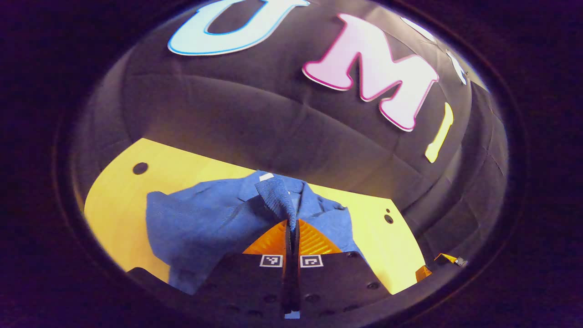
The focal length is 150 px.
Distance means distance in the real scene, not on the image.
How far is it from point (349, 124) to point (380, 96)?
125mm

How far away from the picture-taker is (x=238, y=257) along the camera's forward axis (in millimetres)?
66

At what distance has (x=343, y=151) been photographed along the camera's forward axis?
0.40 m

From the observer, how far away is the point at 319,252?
0.08 m

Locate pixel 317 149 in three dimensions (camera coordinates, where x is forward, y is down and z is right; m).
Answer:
(0.401, -0.058, 0.077)

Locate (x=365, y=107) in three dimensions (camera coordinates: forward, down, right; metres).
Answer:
(0.300, -0.171, 0.187)

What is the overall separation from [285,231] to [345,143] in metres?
0.34

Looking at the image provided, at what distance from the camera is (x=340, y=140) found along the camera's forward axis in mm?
373

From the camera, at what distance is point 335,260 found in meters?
0.06

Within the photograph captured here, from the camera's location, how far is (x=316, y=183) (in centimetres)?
49.7

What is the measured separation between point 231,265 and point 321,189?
445mm

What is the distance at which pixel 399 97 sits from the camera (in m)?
0.26

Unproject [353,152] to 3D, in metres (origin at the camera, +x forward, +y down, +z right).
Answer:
(0.393, -0.051, 0.182)

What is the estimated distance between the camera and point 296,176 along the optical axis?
18.76 inches

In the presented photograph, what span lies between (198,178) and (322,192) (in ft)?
1.26

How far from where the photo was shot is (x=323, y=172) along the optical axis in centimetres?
45.7
